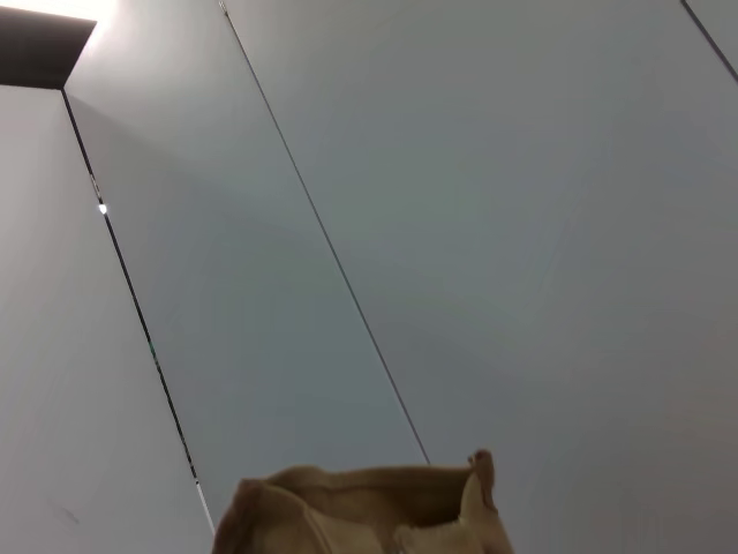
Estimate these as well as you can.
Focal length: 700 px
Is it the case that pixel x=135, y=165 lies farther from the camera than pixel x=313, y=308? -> Yes
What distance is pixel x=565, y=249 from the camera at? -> 0.557 m
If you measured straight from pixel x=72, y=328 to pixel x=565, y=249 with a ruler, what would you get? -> 0.710 m
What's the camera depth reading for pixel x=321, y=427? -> 0.778 m
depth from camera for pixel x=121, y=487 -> 0.908 m
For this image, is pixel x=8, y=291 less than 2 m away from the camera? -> Yes
